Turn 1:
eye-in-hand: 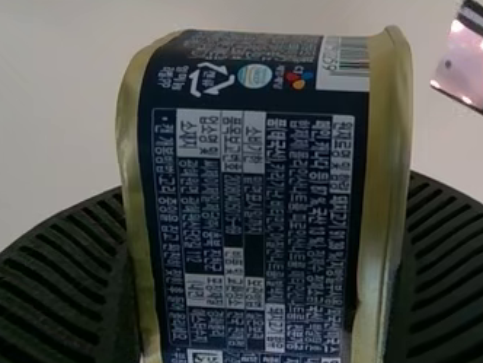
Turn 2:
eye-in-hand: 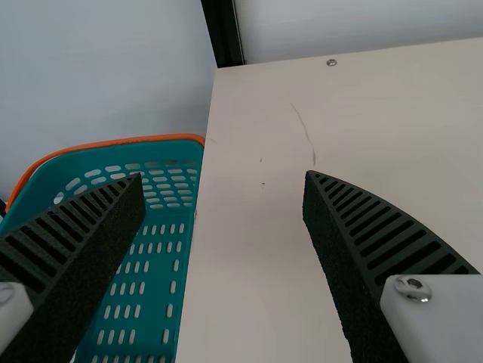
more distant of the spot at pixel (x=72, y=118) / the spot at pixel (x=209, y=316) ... spot at pixel (x=72, y=118)
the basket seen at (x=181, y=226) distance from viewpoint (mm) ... 561
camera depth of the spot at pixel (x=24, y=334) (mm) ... 63
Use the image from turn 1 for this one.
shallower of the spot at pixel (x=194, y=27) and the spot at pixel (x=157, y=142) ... spot at pixel (x=157, y=142)
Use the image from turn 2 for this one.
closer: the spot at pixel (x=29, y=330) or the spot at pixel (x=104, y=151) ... spot at pixel (x=29, y=330)
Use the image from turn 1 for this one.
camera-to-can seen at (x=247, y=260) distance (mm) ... 101
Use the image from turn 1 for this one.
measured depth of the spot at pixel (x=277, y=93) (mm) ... 93
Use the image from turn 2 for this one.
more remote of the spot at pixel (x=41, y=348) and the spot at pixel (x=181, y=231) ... spot at pixel (x=181, y=231)
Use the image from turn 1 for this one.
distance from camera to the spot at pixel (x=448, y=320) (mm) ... 83
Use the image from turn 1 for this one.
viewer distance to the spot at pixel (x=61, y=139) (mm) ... 235
